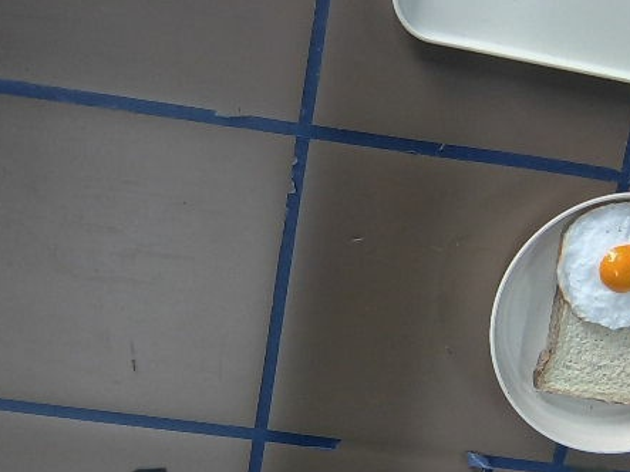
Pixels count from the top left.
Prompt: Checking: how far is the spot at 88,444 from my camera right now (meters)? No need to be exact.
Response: It's roughly 0.51 m from the lens.

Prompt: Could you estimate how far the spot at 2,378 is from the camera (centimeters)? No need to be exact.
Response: That's 50 cm.

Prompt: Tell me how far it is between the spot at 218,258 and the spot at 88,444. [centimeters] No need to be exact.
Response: I'd say 18 cm.

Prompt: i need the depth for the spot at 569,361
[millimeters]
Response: 493 mm, roughly.

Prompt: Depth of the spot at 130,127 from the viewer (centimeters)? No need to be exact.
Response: 47 cm.

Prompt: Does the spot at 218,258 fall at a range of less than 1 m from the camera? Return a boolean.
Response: True

